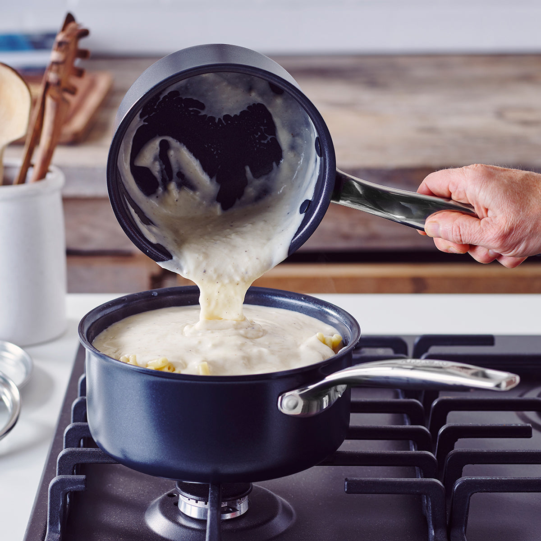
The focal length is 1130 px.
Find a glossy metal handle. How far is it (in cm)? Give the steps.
Pixel: (393, 379)
Opposite edges: (279, 396), (518, 376)
Apparent size = sqrt((518 - 279)^2 + (396 - 376)^2) = 240 px
True size ≈ 15.0 cm
Distance from the camera = focal length * true size / apparent size = 1130 * 15.0 / 240 = 70.6 cm
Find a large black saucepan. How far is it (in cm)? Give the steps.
Pixel: (238, 403)
Opposite edges: (89, 410), (517, 381)
Apparent size = sqrt((517 - 89)^2 + (410 - 381)^2) = 429 px
True size ≈ 28.0 cm
Distance from the camera = focal length * true size / apparent size = 1130 * 28.0 / 429 = 73.8 cm
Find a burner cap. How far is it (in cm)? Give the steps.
Pixel: (200, 499)
Opposite edges: (178, 499), (247, 499)
Apparent size = 247 - 178 = 69 px
True size ≈ 4.8 cm
Distance from the camera = focal length * true size / apparent size = 1130 * 4.8 / 69 = 78.6 cm
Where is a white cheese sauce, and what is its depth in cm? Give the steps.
Pixel: (218, 340)
Opposite edges: (97, 338), (332, 333)
Apparent size = sqrt((332 - 97)^2 + (338 - 333)^2) = 235 px
True size ≈ 17.8 cm
Distance from the camera = focal length * true size / apparent size = 1130 * 17.8 / 235 = 85.6 cm
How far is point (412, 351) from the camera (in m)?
1.024
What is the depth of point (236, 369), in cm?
81.0
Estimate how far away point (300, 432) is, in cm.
74.9
